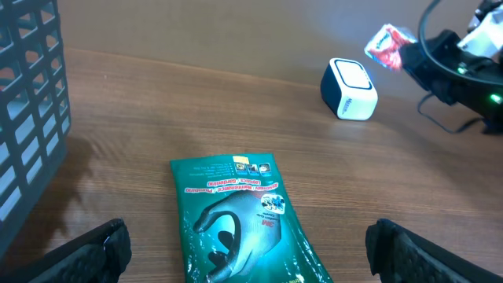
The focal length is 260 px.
1. What is the lateral distance, with direction, from the gripper tips to the package near (245, 244) in mm?
left by 6 mm
2. Going 80 mm along the direction the fingers point: short of the package near (245, 244) still? Reply YES or NO.
YES
3. how much to move the arm left or right and up or down so it lines up with the grey plastic basket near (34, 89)
I need it in mm.
left by 194 mm, then up by 16 mm
4. Advance the TCP 70 mm along its approach direction: would it remain short of the grey plastic basket? Reply YES or NO.
YES
